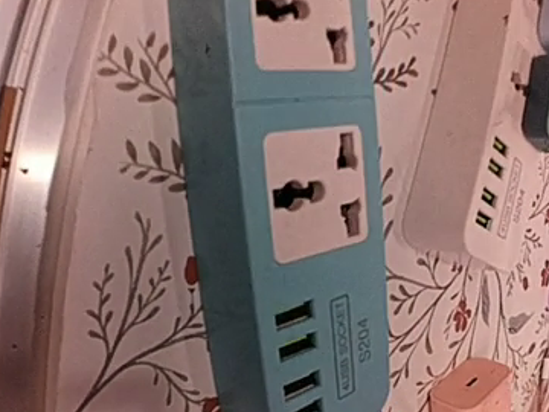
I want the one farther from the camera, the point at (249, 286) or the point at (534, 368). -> Farther: the point at (534, 368)
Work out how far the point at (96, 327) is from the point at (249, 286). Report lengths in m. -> roughly 0.045 metres
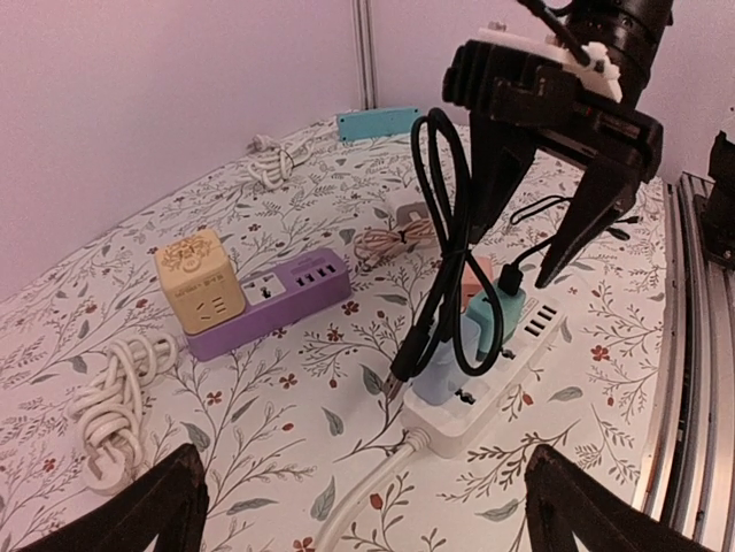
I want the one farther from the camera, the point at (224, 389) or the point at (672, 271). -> Farther: the point at (672, 271)
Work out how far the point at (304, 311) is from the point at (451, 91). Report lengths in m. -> roughly 0.259 metres
